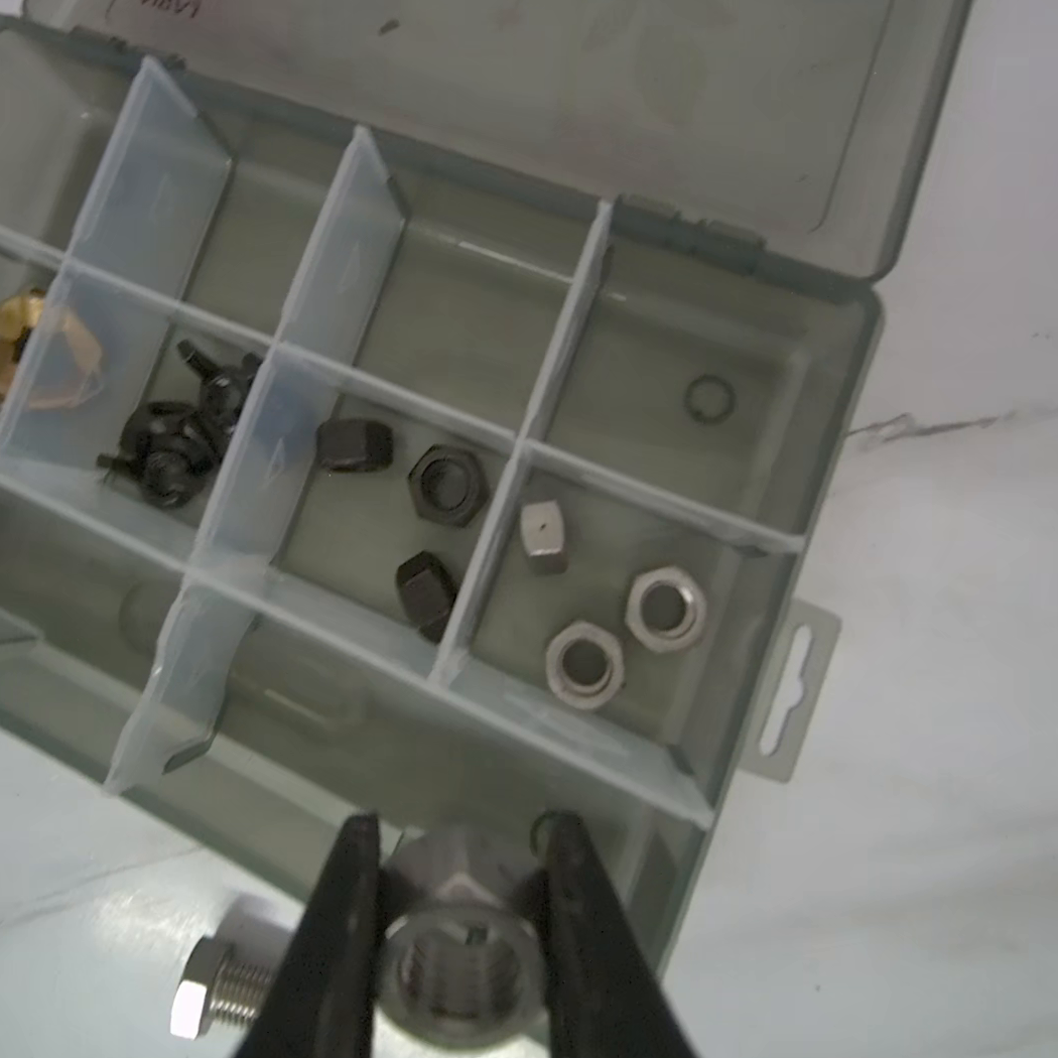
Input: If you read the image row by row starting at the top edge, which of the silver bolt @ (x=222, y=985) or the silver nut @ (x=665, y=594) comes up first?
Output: the silver nut
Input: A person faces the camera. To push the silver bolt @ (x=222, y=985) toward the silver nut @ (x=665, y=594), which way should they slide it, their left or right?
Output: left
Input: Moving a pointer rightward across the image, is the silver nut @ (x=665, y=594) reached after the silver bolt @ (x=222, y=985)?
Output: yes
